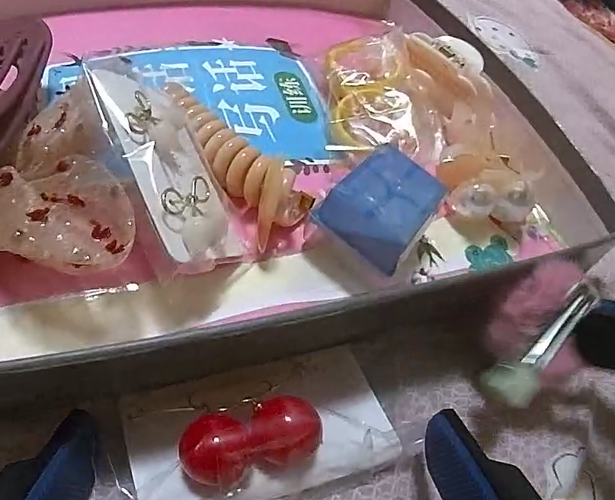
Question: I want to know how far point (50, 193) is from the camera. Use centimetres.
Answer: 11.3 cm.

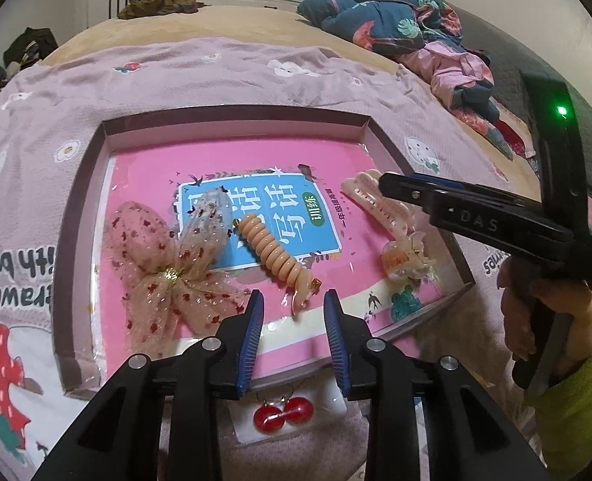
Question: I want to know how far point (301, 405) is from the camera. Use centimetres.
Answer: 11.6 cm.

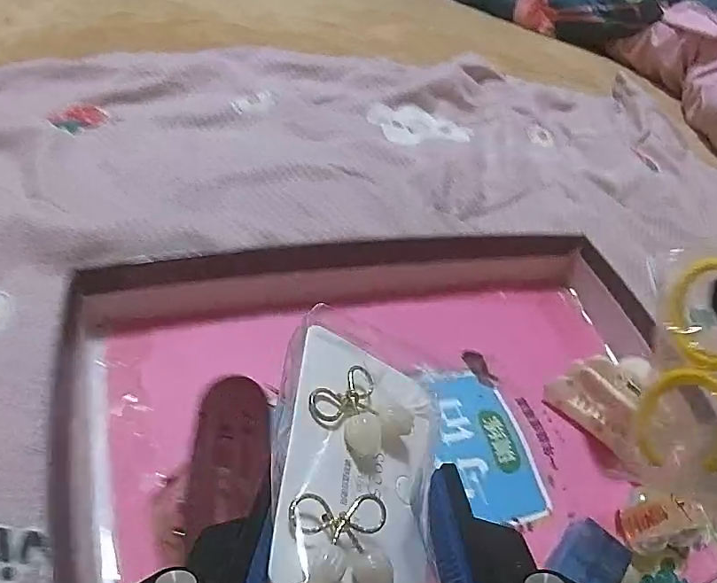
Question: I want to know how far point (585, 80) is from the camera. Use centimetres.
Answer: 76.9 cm.

